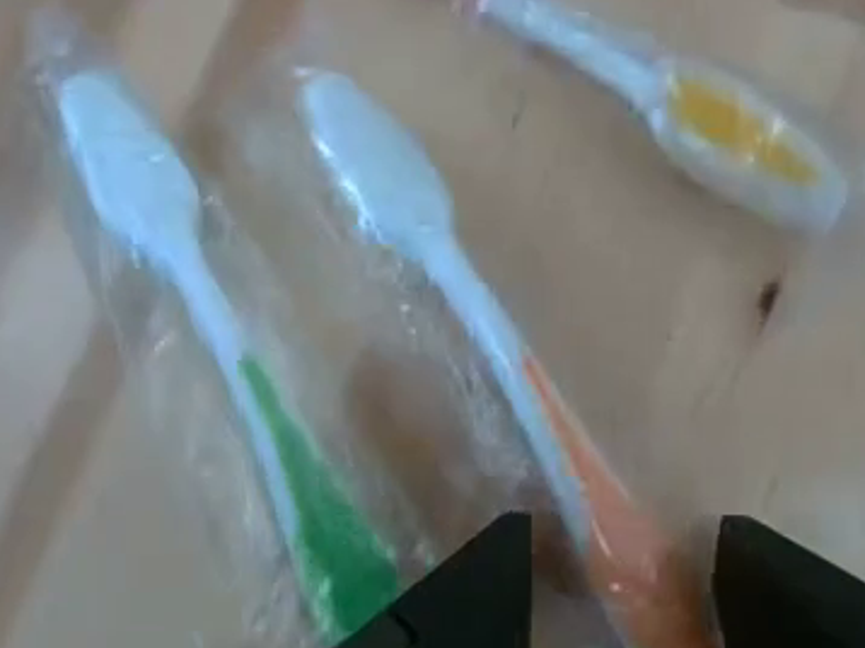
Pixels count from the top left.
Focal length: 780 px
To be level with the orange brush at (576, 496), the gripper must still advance 0.6 cm.
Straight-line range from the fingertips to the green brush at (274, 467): 5.3 cm.
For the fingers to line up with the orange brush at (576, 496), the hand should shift 0.7 cm to the left.
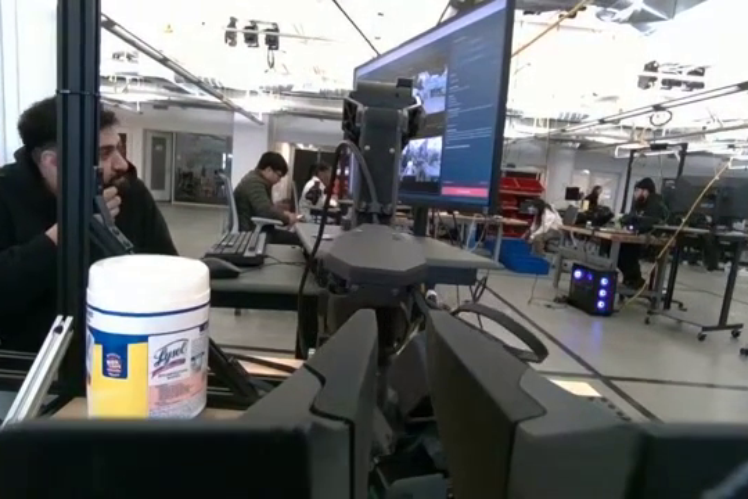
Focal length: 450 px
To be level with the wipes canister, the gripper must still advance 24.0 cm.
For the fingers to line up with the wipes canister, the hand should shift 19.4 cm to the left.
